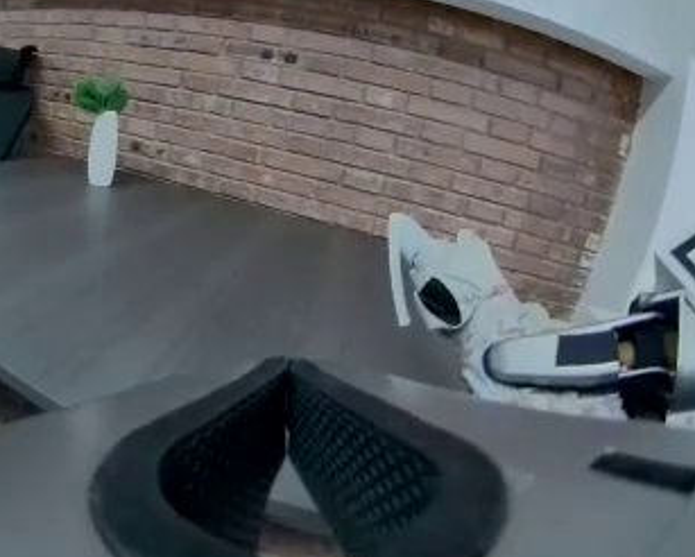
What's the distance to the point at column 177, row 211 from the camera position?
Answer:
about 73.9cm
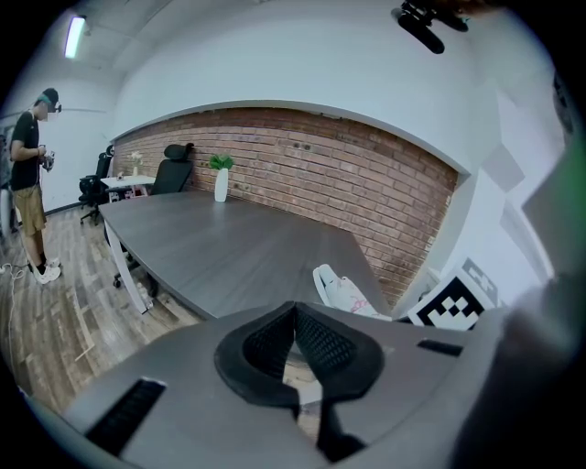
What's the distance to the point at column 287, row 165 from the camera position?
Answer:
about 85.1cm
